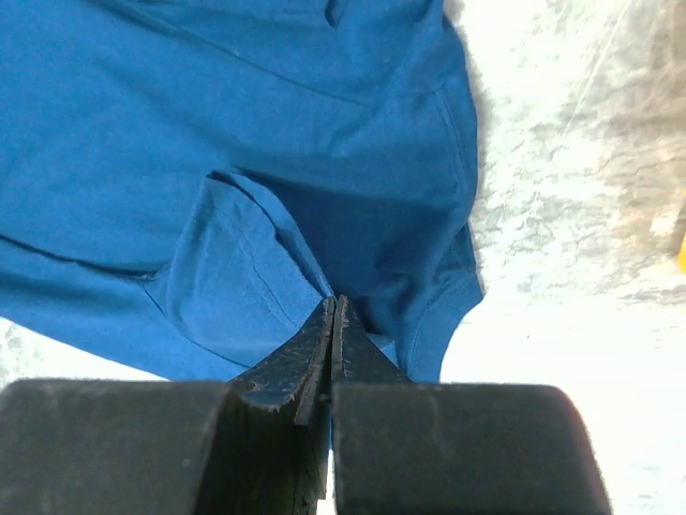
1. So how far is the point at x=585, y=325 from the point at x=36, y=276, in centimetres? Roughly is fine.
42 cm.
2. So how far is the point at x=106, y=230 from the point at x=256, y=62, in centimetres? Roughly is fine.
18 cm.
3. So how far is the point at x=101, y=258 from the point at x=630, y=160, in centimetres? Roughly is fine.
36 cm.
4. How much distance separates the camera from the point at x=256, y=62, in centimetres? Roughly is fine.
24 cm.
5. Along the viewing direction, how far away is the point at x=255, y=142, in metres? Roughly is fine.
0.26 m.
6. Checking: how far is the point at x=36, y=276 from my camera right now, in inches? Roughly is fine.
14 in.
